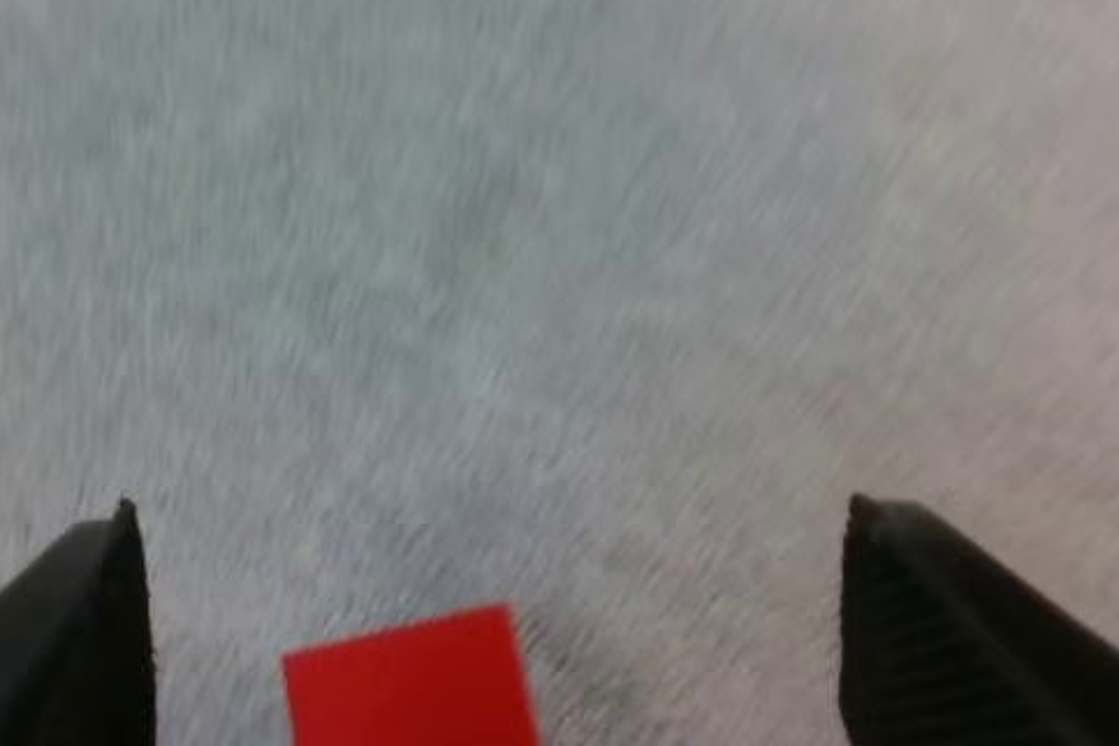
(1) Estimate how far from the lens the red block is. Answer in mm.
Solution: 223 millimeters.
